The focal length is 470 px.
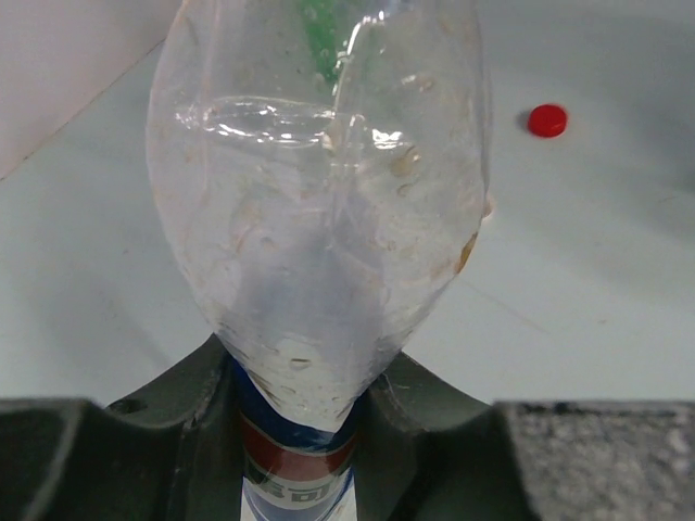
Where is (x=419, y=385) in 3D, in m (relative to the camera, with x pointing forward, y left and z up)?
(0.086, -0.013, -0.023)

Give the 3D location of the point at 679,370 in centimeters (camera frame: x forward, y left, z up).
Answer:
(31.6, -21.3, -7.1)

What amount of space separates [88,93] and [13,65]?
3.70 inches

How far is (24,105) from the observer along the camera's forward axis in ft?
1.805

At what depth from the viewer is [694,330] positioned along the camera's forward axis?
32.7cm

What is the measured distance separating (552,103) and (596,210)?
0.123m

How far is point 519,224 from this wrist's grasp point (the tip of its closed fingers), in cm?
28.9

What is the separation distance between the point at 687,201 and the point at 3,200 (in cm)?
69.6

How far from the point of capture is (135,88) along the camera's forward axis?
0.595m

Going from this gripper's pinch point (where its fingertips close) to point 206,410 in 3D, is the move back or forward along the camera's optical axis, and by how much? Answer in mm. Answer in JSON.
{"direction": "back", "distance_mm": 78}

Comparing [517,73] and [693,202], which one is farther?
[517,73]

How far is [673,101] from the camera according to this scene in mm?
424

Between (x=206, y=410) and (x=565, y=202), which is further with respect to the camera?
(x=565, y=202)

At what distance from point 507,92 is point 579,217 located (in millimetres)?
154

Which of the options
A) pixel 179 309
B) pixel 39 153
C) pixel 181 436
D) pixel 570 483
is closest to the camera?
pixel 570 483

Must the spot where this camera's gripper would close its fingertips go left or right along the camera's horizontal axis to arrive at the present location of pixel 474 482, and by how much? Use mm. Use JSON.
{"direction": "right", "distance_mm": 25}

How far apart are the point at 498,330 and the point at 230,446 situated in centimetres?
29.7

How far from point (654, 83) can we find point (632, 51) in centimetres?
4.6

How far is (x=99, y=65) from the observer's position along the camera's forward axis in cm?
60.0

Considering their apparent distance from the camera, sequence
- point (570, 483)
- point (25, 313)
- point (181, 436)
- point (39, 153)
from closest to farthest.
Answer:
point (570, 483)
point (181, 436)
point (25, 313)
point (39, 153)

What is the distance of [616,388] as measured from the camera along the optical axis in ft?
1.041

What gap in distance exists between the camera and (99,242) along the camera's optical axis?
467 mm

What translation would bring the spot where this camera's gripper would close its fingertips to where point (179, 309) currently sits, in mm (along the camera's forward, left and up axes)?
(259, 136, -26)

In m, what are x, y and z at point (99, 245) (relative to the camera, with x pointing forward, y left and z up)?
(0.464, 0.258, 0.015)

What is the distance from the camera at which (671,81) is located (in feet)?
1.424

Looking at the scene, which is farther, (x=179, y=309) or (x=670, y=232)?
(x=179, y=309)

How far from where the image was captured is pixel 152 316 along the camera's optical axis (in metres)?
0.408
